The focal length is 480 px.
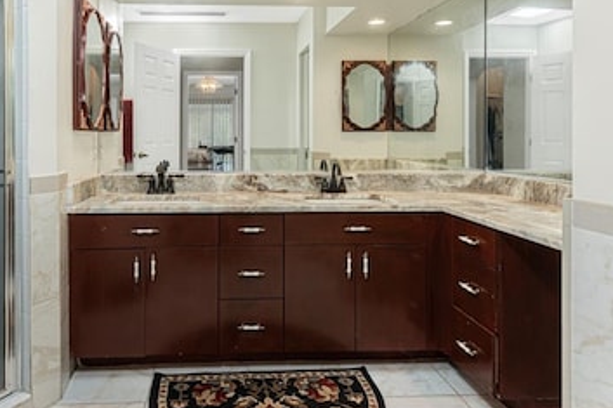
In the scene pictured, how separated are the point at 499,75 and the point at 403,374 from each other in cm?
169

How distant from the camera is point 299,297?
2.47 meters

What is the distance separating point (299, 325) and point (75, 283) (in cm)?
110

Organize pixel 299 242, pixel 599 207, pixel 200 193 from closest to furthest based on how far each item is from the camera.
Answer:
pixel 599 207
pixel 299 242
pixel 200 193

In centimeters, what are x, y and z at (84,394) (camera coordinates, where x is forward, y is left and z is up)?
(216, 101, -85)

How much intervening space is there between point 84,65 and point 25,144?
0.55 metres

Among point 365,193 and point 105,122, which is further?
point 365,193

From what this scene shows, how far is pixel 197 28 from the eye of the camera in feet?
9.53

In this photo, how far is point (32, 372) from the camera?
1.97 metres

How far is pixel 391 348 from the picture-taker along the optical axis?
258 centimetres

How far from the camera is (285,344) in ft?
8.12

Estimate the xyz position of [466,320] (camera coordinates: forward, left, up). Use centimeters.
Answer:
(236, -68, -49)

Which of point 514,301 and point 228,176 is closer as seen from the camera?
point 514,301

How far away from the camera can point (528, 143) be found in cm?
271

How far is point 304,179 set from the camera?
3028 millimetres

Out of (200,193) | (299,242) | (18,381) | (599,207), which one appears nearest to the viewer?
(599,207)

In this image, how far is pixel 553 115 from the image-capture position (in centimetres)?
255

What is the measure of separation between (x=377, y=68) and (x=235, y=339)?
6.37ft

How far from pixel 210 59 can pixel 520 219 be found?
6.37ft

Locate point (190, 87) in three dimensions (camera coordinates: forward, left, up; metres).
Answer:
(2.93, 0.75, 0.74)

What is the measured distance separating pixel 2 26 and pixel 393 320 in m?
2.24

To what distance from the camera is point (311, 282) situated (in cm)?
247

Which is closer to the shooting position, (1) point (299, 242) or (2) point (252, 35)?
(1) point (299, 242)
